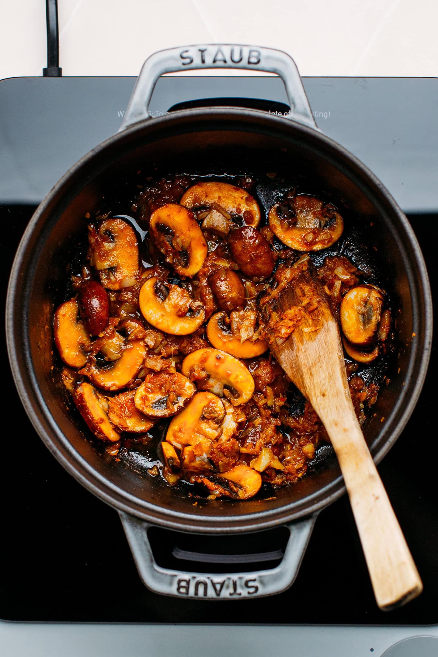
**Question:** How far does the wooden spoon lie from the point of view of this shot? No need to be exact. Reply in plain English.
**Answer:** Estimated at 36 cm.

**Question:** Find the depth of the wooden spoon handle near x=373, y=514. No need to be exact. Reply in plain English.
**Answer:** Estimated at 32 cm.

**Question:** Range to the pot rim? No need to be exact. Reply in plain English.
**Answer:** I'd say 36 cm.

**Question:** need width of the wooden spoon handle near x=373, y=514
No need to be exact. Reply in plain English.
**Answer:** About 2 cm, judging by the image.

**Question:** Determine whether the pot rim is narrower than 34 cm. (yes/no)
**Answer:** Yes.

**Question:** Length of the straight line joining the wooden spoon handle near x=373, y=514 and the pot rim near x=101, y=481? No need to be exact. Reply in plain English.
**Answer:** The distance is about 16 cm.

